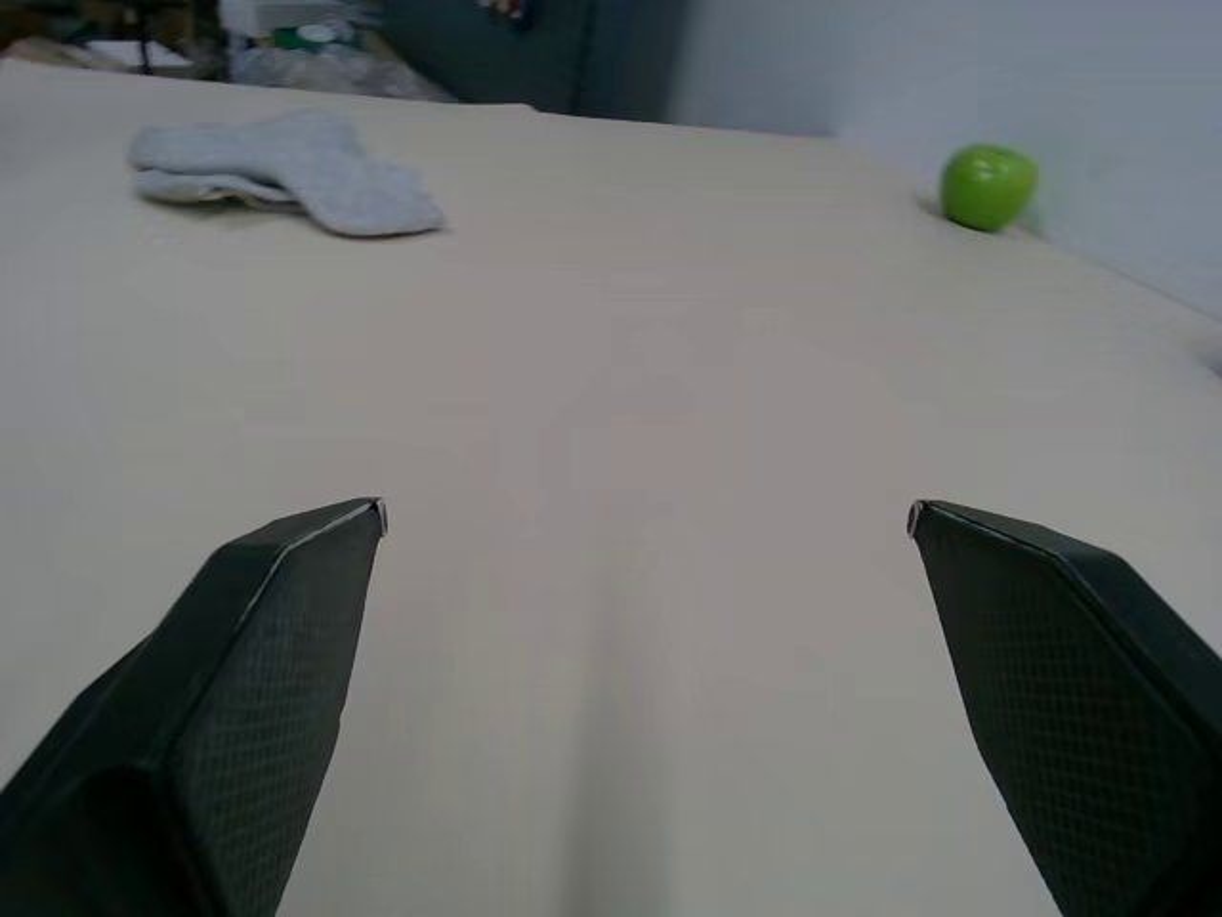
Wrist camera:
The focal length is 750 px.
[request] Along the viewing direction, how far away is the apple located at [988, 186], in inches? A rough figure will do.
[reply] 25 inches
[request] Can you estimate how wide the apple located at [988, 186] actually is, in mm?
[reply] 77 millimetres
